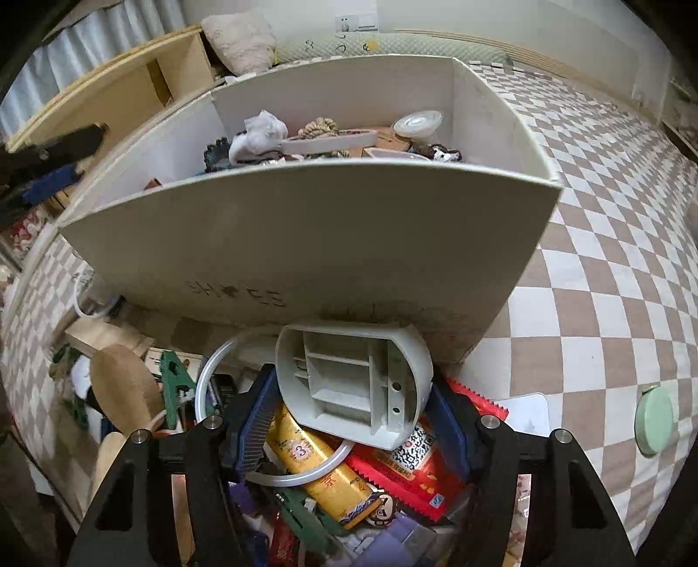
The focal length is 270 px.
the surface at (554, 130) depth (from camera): 0.29 m
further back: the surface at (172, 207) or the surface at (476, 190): The surface at (172, 207)
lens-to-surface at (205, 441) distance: 0.06 m
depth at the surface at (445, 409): 0.08 m
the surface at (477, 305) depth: 0.09 m
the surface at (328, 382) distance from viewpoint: 0.11 m
